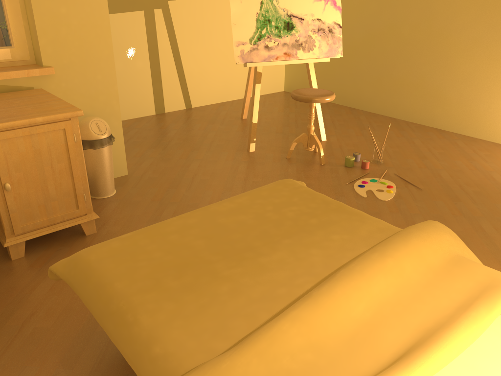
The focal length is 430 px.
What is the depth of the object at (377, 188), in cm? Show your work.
Edges: (354, 184), (395, 191)
Real size ≈ 30.2 cm
Size in the image = sqrt((395 - 354)^2 + (191 - 184)^2) = 42 px
Distance from the camera = focal length * real size / size in the image = 430 * 30.2 / 42 = 309.2 cm
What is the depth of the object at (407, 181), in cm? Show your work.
Edges: (394, 173), (422, 189)
Real size ≈ 23.3 cm
Size in the image = sqrt((422 - 394)^2 + (189 - 173)^2) = 32 px
Distance from the camera = focal length * real size / size in the image = 430 * 23.3 / 32 = 313.1 cm
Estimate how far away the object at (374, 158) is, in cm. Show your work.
Edges: (382, 146), (382, 163)
Real size ≈ 13.9 cm
Size in the image = 163 - 146 = 17 px
Distance from the camera = focal length * real size / size in the image = 430 * 13.9 / 17 = 351.6 cm
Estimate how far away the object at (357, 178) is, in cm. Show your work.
Edges: (346, 184), (369, 172)
Real size ≈ 18.9 cm
Size in the image = sqrt((369 - 346)^2 + (184 - 172)^2) = 26 px
Distance from the camera = focal length * real size / size in the image = 430 * 18.9 / 26 = 312.6 cm
